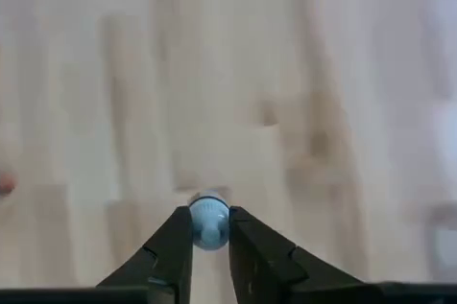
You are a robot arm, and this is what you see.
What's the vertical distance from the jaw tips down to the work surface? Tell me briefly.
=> The drop is 0.141 metres.
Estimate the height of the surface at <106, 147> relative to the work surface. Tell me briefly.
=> It's 0.000 metres up.
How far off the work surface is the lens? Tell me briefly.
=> It's 0.251 metres up.
